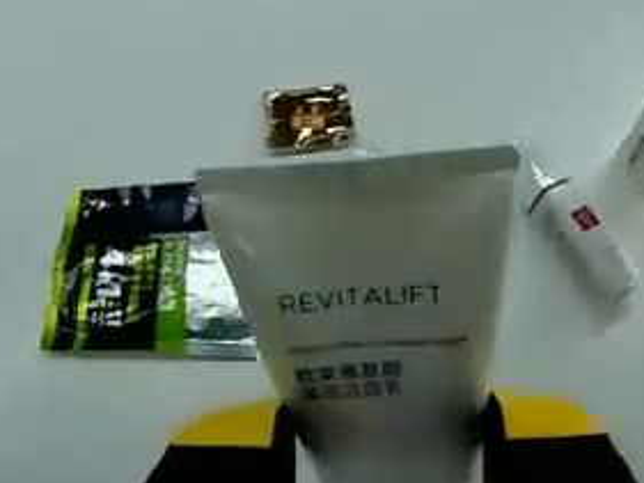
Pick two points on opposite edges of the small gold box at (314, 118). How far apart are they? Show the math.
Actual size ≈ 6.2 cm
Opposite edges: (266, 125), (350, 114)
Apparent size = √((350 - 266)² + (125 - 114)²) = 85 px
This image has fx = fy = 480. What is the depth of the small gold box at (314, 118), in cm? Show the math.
Depth = focal length × actual size / apparent size = 480 × 6.2 / 85 = 35.0 cm
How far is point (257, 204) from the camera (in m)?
0.08
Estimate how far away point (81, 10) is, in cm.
43.1
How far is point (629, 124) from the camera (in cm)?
38.2
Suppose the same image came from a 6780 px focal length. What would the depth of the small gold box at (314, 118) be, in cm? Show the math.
Depth = focal length × actual size / apparent size = 6780 × 6.2 / 85 = 494.5 cm
